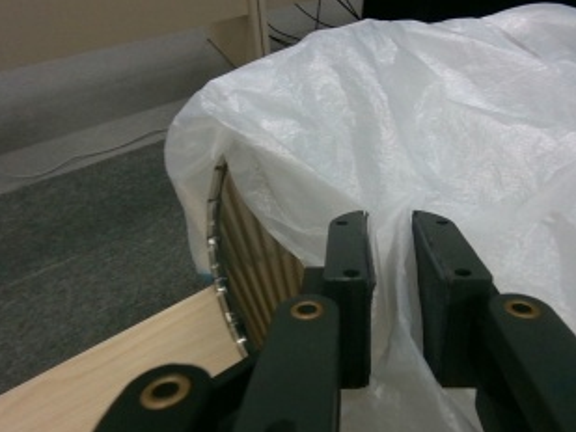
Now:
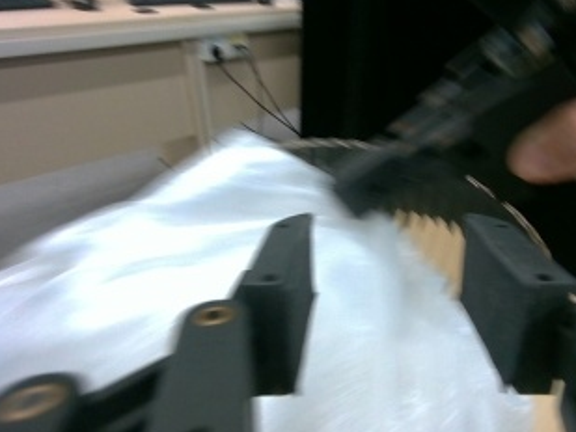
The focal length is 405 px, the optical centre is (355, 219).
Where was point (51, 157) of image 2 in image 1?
[100, 32]
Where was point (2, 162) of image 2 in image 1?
[53, 35]
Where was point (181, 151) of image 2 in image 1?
[232, 34]
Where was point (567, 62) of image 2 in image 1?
out of view
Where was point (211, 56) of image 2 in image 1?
out of view
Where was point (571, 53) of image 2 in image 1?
out of view
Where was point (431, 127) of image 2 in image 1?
moved
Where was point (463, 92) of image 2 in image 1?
moved
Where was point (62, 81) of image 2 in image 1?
out of view
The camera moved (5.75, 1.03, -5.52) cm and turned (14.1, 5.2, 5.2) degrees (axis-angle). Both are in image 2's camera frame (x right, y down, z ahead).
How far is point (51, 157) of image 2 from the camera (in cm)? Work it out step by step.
Match in image 1: (100, 32)
Lens distortion: small
Without the rotation = (100, 32) rotated by (-14.1, -5.2, -5.2) degrees = (55, 159)
Shift in x = 55 - 51 = 4 px, too small to triangulate
Depth: about 123.8 cm
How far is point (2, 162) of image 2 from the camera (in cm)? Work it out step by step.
Match in image 1: (53, 35)
Lens distortion: small
Without the rotation = (53, 35) rotated by (-14.1, -5.2, -5.2) degrees = (5, 165)
Shift in x = 5 - 2 = 3 px, too small to triangulate
Depth: about 116.2 cm
